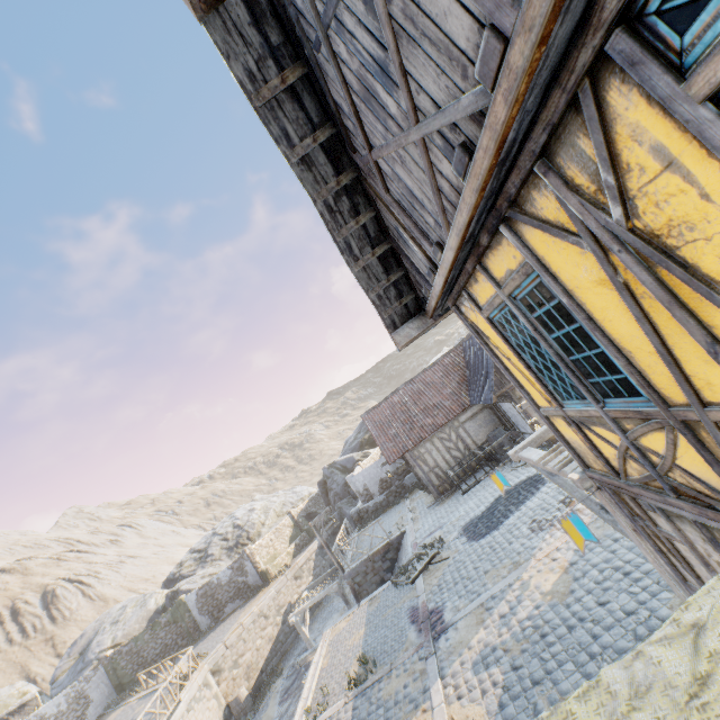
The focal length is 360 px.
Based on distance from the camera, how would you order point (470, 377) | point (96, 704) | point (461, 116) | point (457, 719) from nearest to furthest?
1. point (461, 116)
2. point (457, 719)
3. point (470, 377)
4. point (96, 704)

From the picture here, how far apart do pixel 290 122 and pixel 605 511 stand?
6789 millimetres

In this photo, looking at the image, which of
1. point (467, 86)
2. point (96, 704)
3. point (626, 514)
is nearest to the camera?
point (467, 86)

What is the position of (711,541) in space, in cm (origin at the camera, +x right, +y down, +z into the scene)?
(307, 158, 314)

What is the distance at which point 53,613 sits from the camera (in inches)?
1861

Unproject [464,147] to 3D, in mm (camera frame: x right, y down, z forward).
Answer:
(624, -1272, 2160)

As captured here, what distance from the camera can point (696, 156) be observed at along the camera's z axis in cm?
142

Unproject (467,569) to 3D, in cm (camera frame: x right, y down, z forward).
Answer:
(324, 633, 1086)

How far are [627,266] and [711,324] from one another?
0.49 m

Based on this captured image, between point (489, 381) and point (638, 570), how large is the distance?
29.2 ft

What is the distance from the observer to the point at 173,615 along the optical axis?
1101 inches

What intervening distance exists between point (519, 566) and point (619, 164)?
10304mm

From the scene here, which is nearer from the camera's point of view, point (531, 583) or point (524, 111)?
point (524, 111)

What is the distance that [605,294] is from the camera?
7.67 feet

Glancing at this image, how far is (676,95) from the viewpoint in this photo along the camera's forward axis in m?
1.32

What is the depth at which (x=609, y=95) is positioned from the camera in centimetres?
155

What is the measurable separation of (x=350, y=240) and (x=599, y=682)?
445 cm

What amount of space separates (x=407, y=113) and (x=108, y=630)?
141ft

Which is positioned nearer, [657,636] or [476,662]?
[657,636]

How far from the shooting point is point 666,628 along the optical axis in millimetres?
2188

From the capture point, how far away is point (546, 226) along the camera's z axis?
7.80ft

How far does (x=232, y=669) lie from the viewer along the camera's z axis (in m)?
20.9

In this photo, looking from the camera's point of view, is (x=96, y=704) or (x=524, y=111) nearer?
(x=524, y=111)
